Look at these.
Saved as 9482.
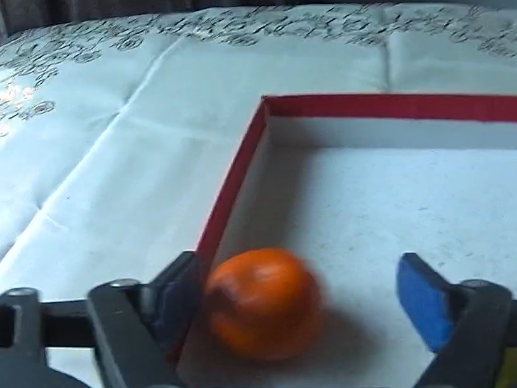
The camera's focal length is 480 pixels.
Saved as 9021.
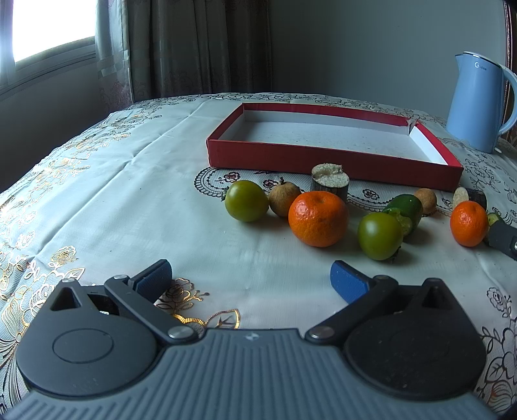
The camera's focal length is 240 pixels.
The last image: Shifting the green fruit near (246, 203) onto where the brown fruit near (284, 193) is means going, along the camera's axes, 3 centimetres right, 1 centimetre up and 1 centimetre forward.
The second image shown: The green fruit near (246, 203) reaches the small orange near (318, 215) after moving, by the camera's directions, 5 centimetres right, 1 centimetre down and 2 centimetres back.
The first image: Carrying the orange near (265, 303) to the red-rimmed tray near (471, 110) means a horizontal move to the right in the frame.
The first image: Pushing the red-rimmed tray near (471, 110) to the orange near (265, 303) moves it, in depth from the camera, closer
